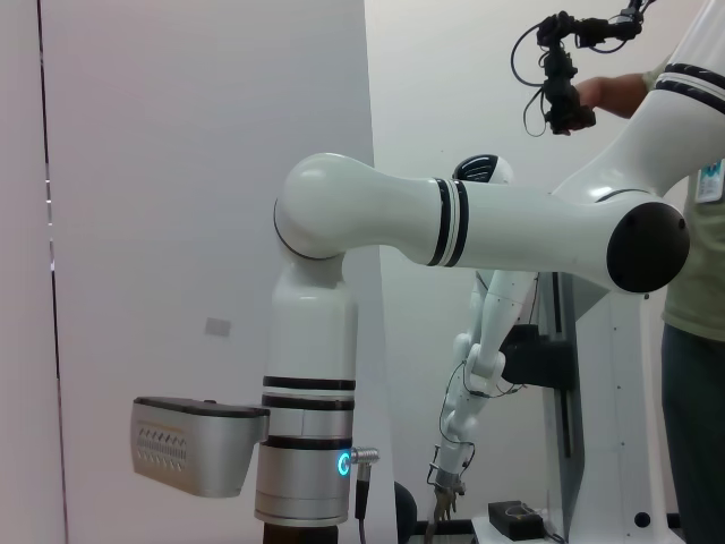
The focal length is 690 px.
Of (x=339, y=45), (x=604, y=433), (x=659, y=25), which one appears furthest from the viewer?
(x=659, y=25)

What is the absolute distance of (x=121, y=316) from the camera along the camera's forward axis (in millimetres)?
845

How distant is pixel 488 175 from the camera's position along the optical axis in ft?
6.875

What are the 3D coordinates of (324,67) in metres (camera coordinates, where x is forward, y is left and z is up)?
(0.843, 0.037, 0.253)

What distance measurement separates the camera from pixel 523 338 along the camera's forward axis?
200.7cm

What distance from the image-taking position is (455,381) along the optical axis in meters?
1.968

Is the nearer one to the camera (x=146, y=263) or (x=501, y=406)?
(x=146, y=263)

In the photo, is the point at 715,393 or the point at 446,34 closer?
the point at 715,393

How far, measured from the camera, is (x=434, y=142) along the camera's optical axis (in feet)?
8.676

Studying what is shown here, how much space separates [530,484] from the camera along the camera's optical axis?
2643 millimetres

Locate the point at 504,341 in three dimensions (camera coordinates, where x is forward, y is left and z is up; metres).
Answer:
(2.011, -0.436, -0.194)

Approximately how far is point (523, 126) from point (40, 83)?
6.781 feet

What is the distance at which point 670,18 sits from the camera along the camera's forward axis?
2.589 metres

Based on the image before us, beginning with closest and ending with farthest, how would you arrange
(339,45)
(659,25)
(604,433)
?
(339,45) → (604,433) → (659,25)

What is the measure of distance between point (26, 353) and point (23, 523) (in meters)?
0.187

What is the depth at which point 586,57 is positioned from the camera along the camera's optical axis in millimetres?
2608

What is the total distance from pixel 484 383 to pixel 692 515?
2.339ft

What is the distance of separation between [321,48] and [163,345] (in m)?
0.409

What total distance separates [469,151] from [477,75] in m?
0.285

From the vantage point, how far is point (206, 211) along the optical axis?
84.4cm

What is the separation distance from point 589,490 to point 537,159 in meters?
1.237

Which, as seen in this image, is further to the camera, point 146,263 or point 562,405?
point 562,405

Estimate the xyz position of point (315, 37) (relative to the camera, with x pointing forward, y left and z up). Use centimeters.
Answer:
(84.5, 4.8, 28.9)
